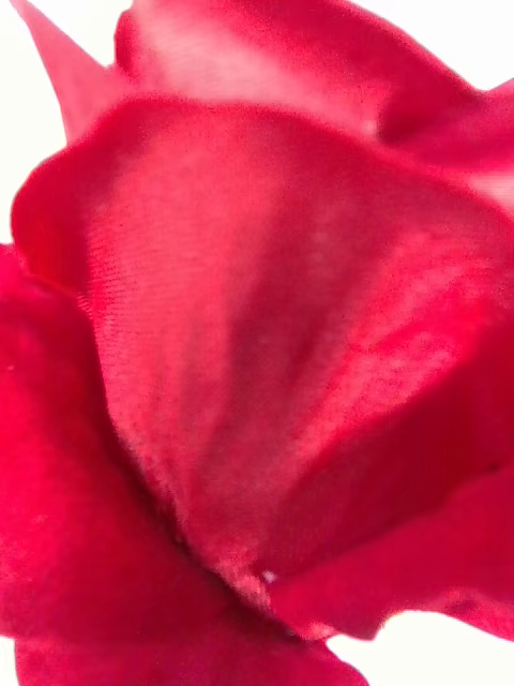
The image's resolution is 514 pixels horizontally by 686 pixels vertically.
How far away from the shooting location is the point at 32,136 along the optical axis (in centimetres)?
13.5

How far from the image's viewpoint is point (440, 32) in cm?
15.0

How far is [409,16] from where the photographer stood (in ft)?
0.482

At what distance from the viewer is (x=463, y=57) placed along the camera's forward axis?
0.153 m

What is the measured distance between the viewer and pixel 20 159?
135mm

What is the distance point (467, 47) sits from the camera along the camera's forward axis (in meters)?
0.153

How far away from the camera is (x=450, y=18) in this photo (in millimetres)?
150

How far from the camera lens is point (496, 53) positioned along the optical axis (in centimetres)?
15.5
